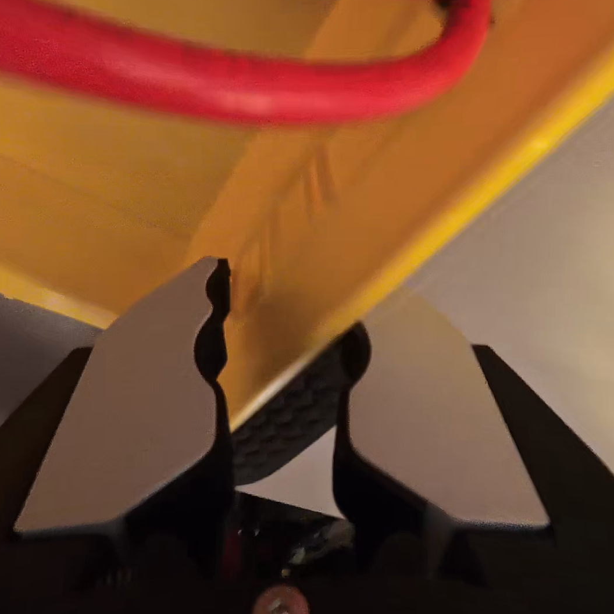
<question>Which of point (167, 252) or point (413, 495) is the shorter distance from the camera?</question>
<answer>Point (413, 495).</answer>
<question>Could you estimate how far point (510, 456) is from the camera (m)?</question>
<answer>0.075 meters.</answer>
<question>Report the depth value at point (345, 293). I need it in m.</question>
<answer>0.095 meters.</answer>
<question>Tell me which of point (53, 70) and point (59, 356) sits nearer to the lens.</question>
<answer>Point (53, 70).</answer>
